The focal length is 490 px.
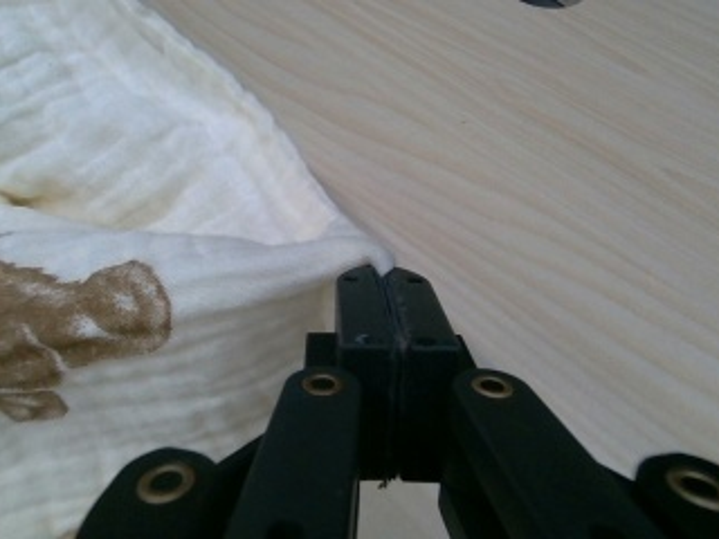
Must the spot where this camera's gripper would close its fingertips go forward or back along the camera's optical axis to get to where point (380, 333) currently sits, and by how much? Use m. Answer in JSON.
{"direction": "back", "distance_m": 0.032}

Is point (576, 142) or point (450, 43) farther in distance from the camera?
point (450, 43)

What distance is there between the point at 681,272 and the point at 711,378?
1.60 inches

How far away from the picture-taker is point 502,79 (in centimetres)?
23.8

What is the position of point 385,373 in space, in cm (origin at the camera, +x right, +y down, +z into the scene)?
(0.4, 1.7, 7.8)

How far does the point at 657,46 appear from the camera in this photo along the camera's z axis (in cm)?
25.8

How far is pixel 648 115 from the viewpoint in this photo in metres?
0.232

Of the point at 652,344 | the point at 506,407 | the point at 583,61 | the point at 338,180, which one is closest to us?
the point at 506,407

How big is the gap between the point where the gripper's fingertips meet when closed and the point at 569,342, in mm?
94

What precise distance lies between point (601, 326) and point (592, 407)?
0.099ft

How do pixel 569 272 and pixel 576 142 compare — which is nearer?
pixel 569 272

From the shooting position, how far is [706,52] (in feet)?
0.845

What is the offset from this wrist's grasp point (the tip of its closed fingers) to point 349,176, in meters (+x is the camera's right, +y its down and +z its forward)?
(-0.006, -0.047, 0.090)

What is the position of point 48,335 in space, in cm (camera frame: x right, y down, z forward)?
(-7.0, 1.5, 10.4)

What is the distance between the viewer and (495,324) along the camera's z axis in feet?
0.569

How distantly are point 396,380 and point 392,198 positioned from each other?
128mm

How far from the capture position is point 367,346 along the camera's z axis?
0.077 metres

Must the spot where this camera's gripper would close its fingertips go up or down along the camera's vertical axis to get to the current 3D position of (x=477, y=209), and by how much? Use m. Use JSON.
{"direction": "up", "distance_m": 0.032}

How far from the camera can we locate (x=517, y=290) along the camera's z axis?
18.1 centimetres

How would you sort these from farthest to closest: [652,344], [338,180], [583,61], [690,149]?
[583,61], [690,149], [338,180], [652,344]

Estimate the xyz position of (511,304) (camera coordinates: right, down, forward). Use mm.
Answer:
(54, 12, 178)

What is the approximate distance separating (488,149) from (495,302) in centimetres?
7.4

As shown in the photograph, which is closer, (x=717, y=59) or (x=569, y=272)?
(x=569, y=272)

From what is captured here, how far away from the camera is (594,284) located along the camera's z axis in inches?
7.27

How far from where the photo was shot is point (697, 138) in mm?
226

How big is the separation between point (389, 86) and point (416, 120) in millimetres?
24
